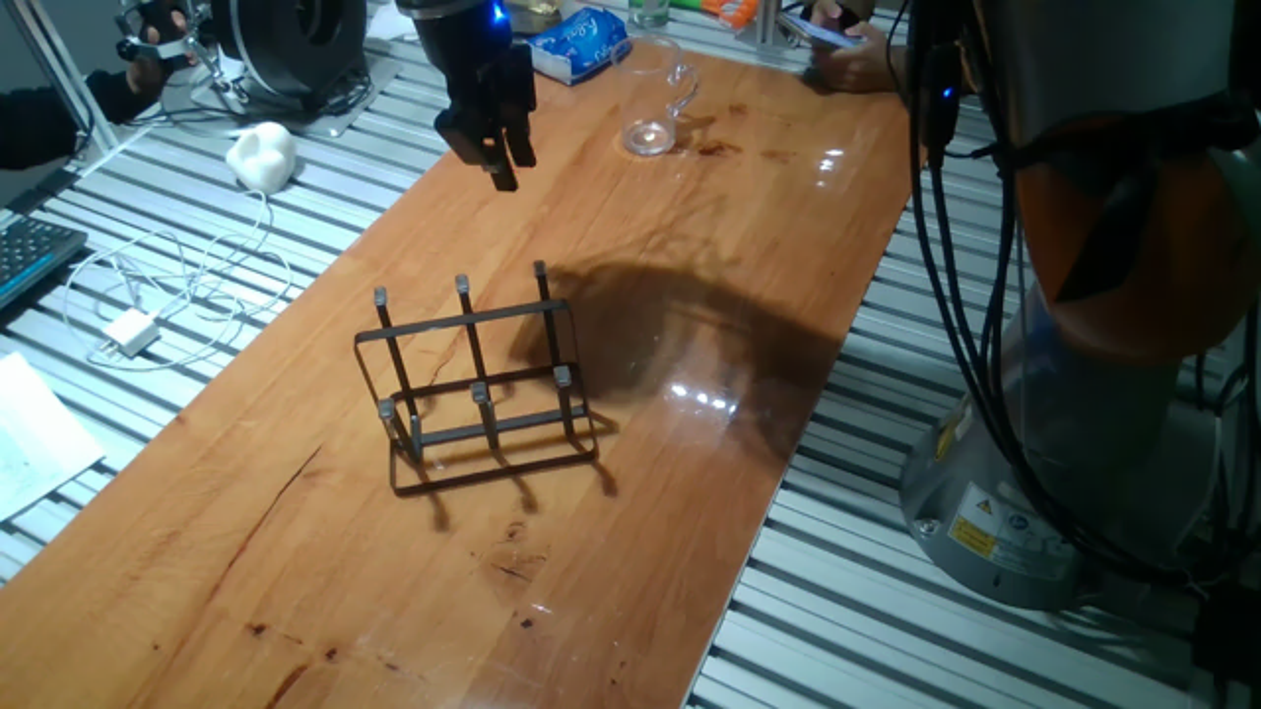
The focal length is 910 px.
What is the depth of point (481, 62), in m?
0.732
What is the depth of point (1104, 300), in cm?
50.0
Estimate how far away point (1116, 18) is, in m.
0.455
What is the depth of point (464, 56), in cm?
72.7
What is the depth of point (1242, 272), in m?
0.479
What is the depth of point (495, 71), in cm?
77.5
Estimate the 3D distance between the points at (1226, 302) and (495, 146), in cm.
55.3
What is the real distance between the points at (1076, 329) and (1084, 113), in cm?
12.2
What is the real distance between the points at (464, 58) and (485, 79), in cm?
3.8
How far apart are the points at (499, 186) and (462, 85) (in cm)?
10.4
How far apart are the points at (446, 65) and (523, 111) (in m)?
0.100
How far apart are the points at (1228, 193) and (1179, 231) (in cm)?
3.0
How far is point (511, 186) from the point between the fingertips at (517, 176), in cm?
2.7
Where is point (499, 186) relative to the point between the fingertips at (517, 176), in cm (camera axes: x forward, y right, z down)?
-2.7, -1.3, 1.4
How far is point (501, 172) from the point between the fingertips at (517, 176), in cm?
3.8
